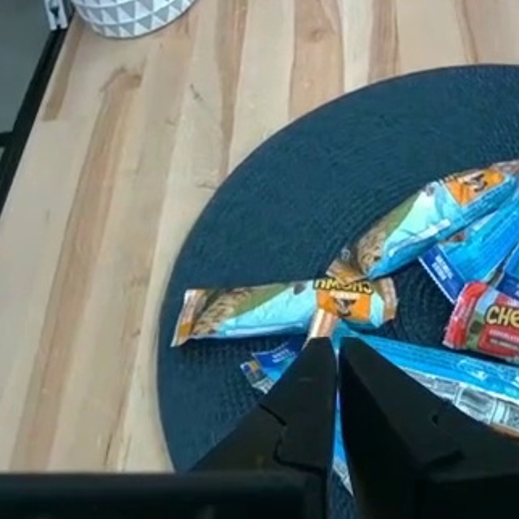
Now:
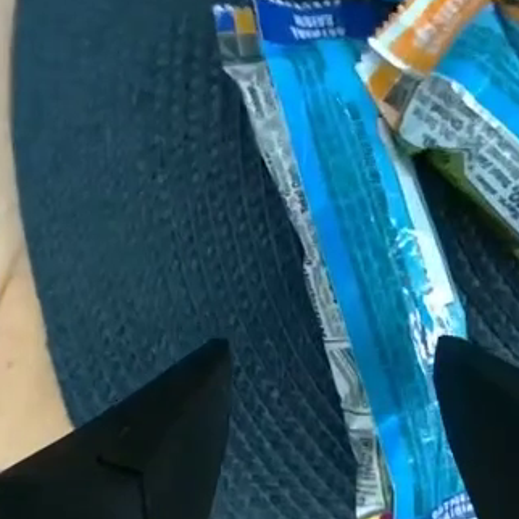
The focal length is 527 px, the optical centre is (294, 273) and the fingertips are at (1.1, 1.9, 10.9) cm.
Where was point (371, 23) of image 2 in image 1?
[301, 344]
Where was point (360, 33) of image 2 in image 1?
[299, 349]
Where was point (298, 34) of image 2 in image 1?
[276, 361]
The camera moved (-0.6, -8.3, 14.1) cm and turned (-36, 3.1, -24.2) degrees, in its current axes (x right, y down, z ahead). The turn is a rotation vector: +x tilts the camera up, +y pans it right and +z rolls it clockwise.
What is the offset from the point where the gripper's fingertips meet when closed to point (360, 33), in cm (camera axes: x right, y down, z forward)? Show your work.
Same point in image 1: (299, 349)
Lens distortion: small
Without the rotation = (299, 349) rotated by (36, -3.1, 24.2) degrees = (311, -6)
Shift in x = 311 - 360 = -49 px
Pixels from centre = 311 - 294 = 17 px
Depth = (focal length · move right - pixels from centre · move ahead) / shift = (527 · (-0.6) - 17 · 14.1) / (-49) = (-316.2 - 239.7) / (-49) = -555.9 / (-49) = 11.3 cm
Right of the camera = (x - centre x) · depth / focal length = (360 - 294) · 11.3 / 527 = 1.4 cm
Down from the camera = (y - centre y) · depth / focal length = (33 - 273) · 11.3 / 527 = -5.1 cm
From the fingertips = (right, down, depth) - fingertips = (1.4, -5.1, 11.3) - (1.1, 1.9, 10.9) = (0.3, -7.0, 0.4) cm
Would the fingertips close on that exact spot? no
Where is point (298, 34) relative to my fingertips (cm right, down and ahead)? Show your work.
Same point in image 1: (276, 361)
Lens distortion: small
Without the rotation = (276, 361) rotated by (36, -3.1, 24.2) degrees = (282, -4)
Shift in y = -4 - 34 = -38 px
Pixels from centre = -4 - 273 = -277 px
Depth = (focal length · move down - pixels from centre · move ahead) / shift = (527 · (-8.3) - (-277) · 14.1) / (-38) = (-4374.1 - (-3905.7)) / (-38) = -468.4 / (-38) = 12.3 cm
Right of the camera = (x - centre x) · depth / focal length = (298 - 294) · 12.3 / 527 = 0.1 cm
Down from the camera = (y - centre y) · depth / focal length = (34 - 273) · 12.3 / 527 = -5.6 cm
From the fingertips = (right, down, depth) - fingertips = (0.1, -5.6, 12.3) - (1.1, 1.9, 10.9) = (-1.0, -7.5, 1.4) cm
Would the fingertips close on that exact spot? no
